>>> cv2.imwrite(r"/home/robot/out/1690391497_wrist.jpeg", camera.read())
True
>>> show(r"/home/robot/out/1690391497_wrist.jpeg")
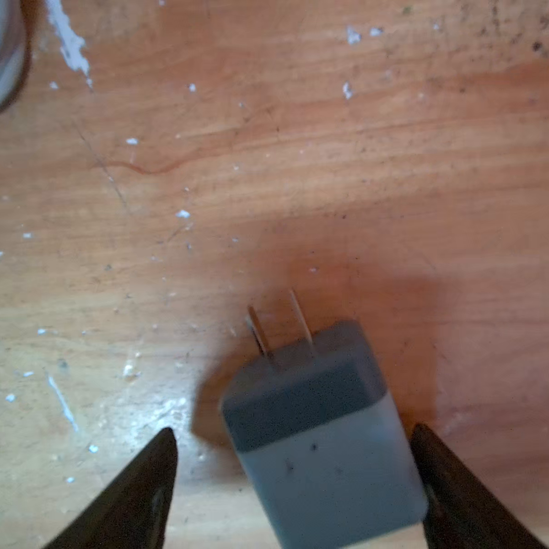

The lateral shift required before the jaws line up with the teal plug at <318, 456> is 0.005 m to the right.
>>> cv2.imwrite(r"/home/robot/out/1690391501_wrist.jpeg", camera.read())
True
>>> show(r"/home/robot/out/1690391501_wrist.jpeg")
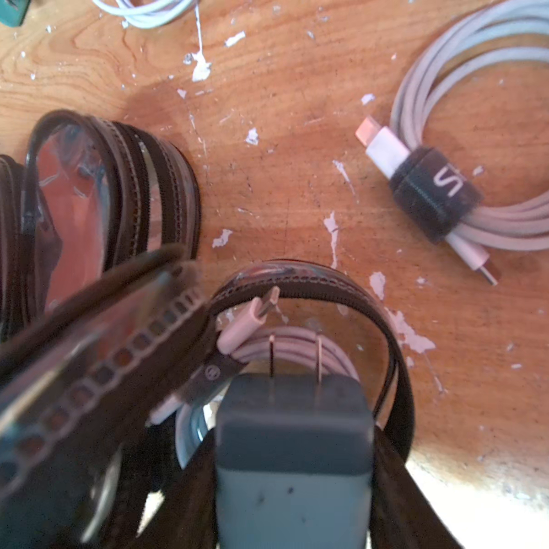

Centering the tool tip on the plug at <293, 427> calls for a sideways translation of 0.001 m to the left.
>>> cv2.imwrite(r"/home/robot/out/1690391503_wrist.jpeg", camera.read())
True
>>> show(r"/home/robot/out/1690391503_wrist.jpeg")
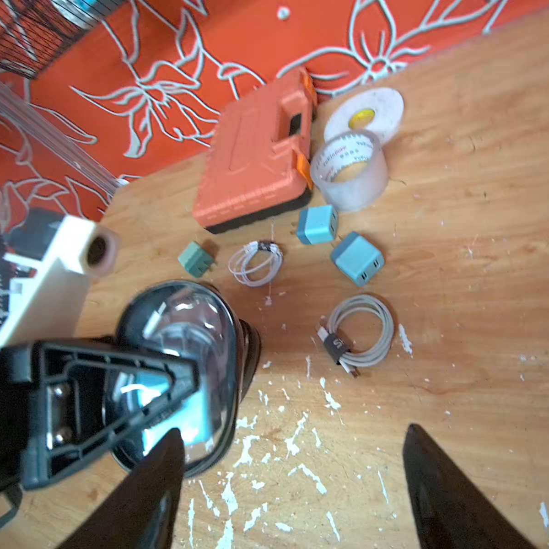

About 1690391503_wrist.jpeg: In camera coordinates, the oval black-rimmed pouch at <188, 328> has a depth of 0.191 m.
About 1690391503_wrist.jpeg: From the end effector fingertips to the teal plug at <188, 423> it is 0.101 m.
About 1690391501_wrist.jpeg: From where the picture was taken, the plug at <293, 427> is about 0.071 m away.
